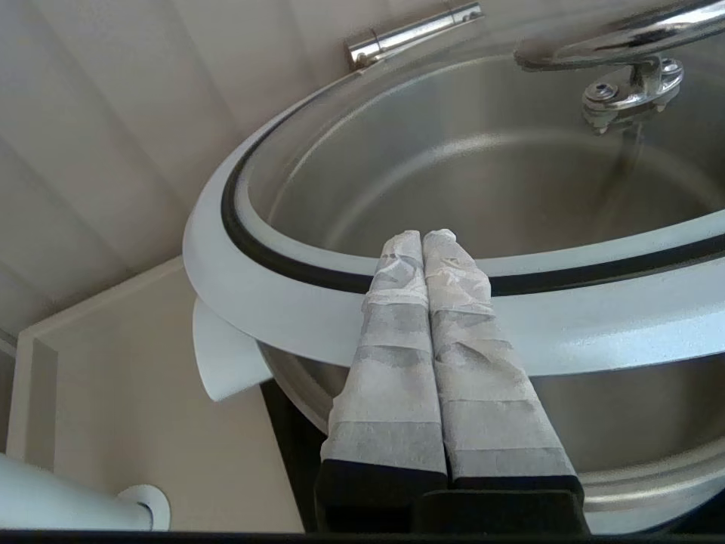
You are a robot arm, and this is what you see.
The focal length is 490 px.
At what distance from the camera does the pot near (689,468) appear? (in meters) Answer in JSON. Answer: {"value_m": 0.165}
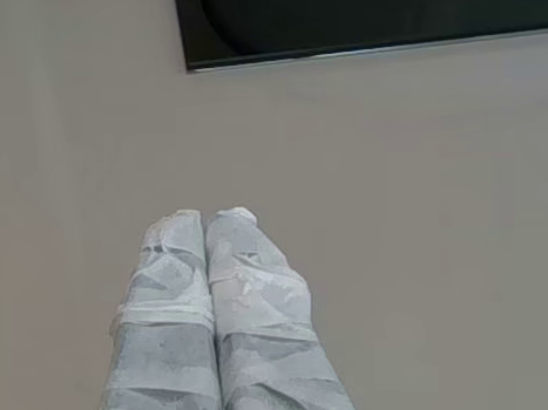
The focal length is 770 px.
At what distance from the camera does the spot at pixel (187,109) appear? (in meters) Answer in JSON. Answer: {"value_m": 0.382}
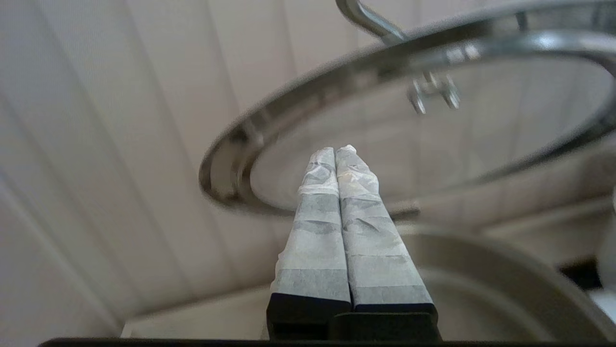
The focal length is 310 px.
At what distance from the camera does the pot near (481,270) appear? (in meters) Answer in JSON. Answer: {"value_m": 0.356}
